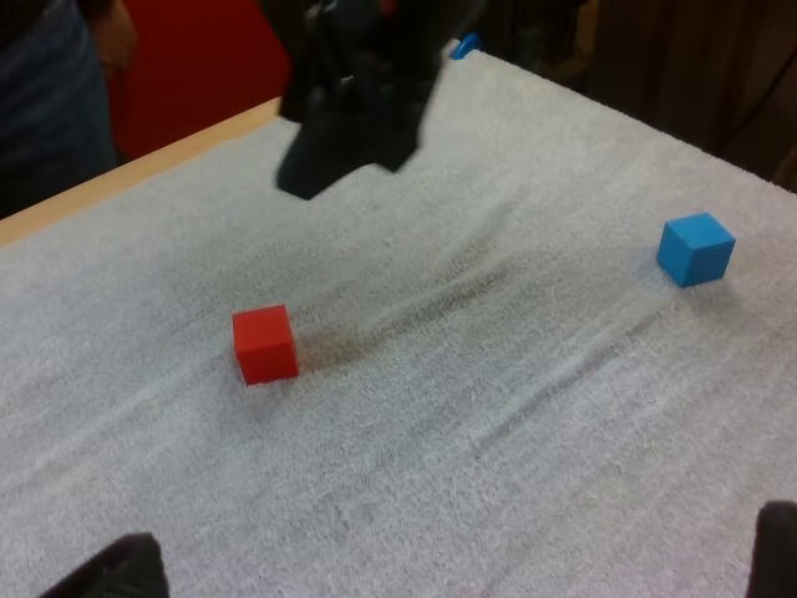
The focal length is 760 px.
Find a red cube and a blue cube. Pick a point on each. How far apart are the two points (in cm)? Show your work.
Red cube: pixel (264, 344), depth: about 51.0 cm
Blue cube: pixel (694, 248), depth: about 58.2 cm
Gap across the image: about 32.2 cm
Depth gap = 58.2 - 51.0 = 7.2 cm
Straight-line distance = sqrt(gap across the image^2 + depth gap^2) = sqrt(32.2^2 + 7.2^2) = 33.0 cm
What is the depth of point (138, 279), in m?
0.641
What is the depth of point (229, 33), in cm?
107.2
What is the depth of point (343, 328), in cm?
59.0
